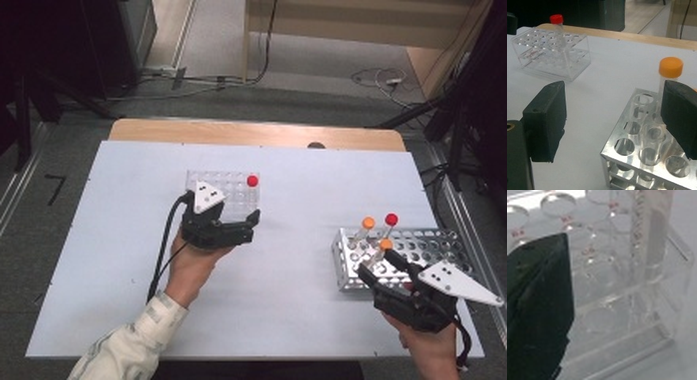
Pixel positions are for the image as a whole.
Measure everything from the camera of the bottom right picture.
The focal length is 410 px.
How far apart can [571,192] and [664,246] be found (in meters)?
0.063

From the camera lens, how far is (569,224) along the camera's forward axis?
0.658ft

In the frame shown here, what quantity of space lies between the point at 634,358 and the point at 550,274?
0.515 feet

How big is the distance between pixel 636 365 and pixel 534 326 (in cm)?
15.9

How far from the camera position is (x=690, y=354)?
23.5 centimetres

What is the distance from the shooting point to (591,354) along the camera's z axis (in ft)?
0.733

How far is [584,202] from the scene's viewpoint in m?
0.210

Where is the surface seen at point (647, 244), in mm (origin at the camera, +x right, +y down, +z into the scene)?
(20, -18, 178)

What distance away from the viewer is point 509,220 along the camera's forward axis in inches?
7.96

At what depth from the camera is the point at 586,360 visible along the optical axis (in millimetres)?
228

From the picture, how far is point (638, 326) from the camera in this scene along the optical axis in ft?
0.730

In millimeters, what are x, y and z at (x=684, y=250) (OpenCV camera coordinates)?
(39, -16, 186)

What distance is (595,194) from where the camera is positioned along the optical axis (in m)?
0.215

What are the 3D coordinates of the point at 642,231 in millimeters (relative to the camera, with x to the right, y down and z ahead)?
(17, -23, 173)

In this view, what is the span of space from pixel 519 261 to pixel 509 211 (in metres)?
0.127

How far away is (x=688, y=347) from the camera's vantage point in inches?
9.35

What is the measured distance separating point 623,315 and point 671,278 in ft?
0.117
